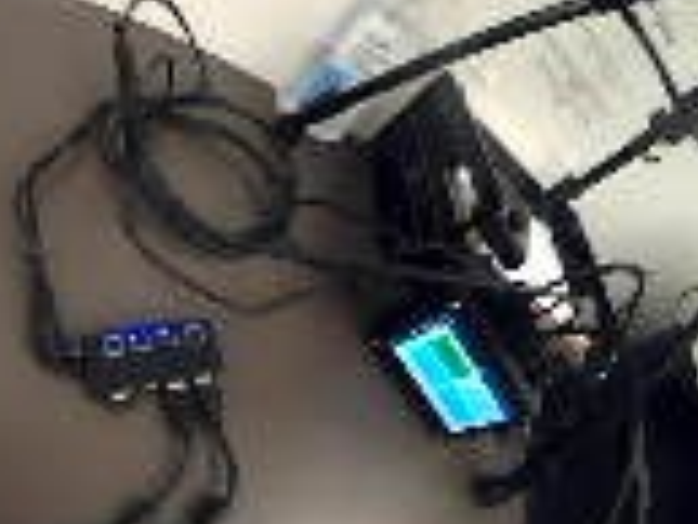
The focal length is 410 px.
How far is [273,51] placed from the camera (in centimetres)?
45.6

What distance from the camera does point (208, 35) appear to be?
1.400 ft

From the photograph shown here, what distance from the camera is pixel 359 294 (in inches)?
15.42

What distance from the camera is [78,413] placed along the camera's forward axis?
0.186 metres

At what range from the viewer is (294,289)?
13.41 inches

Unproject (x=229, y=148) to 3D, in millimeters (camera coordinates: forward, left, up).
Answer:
(377, 108, 111)

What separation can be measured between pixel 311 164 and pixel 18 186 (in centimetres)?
29.4

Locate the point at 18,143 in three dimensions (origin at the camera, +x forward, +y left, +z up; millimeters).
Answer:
(238, 240, 102)

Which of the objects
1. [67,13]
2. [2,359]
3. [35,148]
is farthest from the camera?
[67,13]

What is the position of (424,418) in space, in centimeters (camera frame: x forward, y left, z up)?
(36.9, -7.5, -13.9)

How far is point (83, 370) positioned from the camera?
194 mm

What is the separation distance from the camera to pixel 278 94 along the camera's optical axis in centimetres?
46.6

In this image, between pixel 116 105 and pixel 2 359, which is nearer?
pixel 2 359

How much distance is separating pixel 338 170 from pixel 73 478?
1.304 feet

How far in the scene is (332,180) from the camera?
0.451 metres

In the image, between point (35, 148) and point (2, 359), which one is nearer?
point (2, 359)

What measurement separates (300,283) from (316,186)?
12.5 centimetres

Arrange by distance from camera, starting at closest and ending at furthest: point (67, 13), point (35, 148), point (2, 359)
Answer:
point (2, 359)
point (35, 148)
point (67, 13)

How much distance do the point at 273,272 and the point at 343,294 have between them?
7.3 cm

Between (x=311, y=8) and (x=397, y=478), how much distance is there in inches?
18.64

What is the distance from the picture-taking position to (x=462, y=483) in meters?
0.367

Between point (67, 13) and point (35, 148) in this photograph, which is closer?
point (35, 148)

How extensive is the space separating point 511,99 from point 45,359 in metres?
0.568
